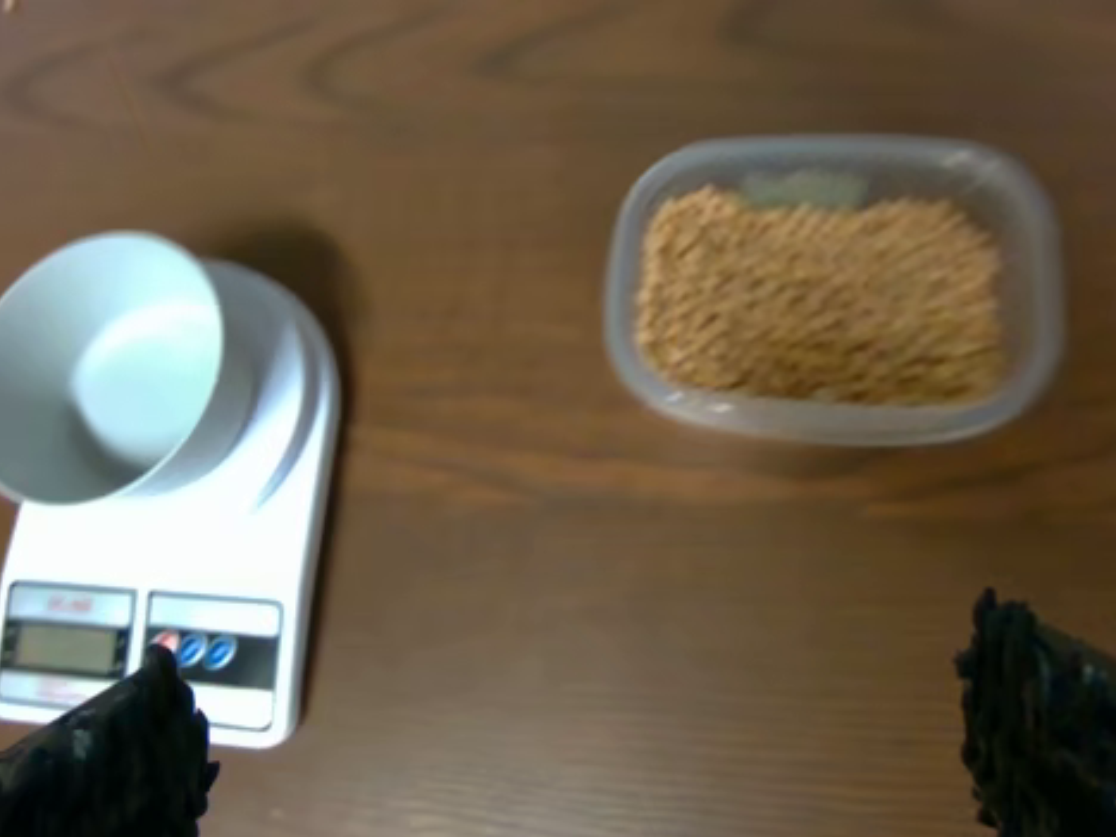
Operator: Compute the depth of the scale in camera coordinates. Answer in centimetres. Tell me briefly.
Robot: 34.9 cm.
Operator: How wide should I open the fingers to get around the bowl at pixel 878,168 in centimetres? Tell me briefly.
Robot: Looks like 16.4 cm.
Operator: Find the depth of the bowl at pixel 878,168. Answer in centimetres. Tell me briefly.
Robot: Estimated at 30.5 cm.
